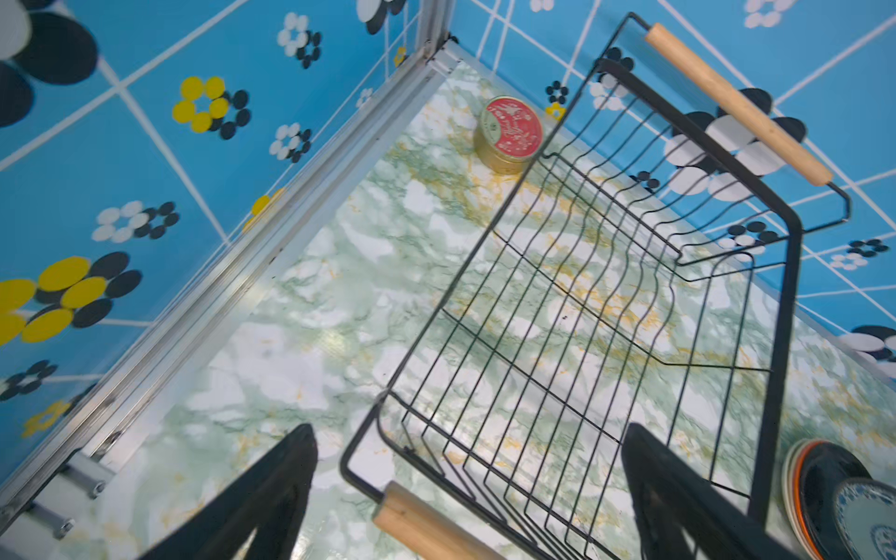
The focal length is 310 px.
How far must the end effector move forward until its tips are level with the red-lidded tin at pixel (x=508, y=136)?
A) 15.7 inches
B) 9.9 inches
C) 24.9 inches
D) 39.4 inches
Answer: A) 15.7 inches
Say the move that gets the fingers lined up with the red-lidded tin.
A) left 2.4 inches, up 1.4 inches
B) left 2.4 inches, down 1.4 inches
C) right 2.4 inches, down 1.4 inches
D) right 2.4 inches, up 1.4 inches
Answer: D) right 2.4 inches, up 1.4 inches
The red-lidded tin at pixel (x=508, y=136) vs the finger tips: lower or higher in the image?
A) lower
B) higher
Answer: B) higher
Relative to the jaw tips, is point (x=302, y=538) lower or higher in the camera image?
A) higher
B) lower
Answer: B) lower
